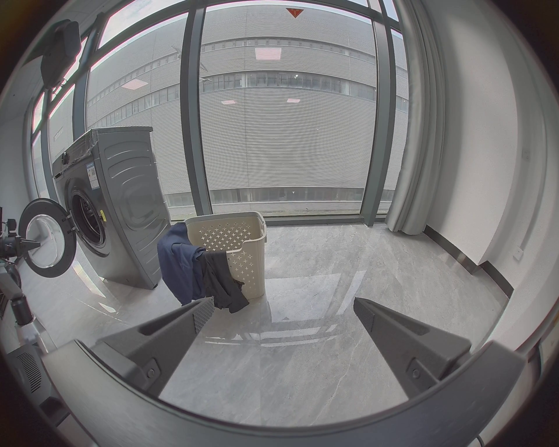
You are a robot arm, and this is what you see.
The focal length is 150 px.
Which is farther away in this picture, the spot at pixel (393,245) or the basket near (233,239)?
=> spot at pixel (393,245)
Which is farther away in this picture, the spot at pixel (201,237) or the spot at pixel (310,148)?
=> spot at pixel (310,148)
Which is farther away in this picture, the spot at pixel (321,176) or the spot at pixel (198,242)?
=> spot at pixel (321,176)
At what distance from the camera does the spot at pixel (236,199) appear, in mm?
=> 1264
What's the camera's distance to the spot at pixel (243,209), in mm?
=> 1317
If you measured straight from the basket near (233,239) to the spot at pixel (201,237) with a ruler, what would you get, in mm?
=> 168
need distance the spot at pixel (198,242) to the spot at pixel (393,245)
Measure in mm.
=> 1369
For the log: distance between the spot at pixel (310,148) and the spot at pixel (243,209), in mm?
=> 758
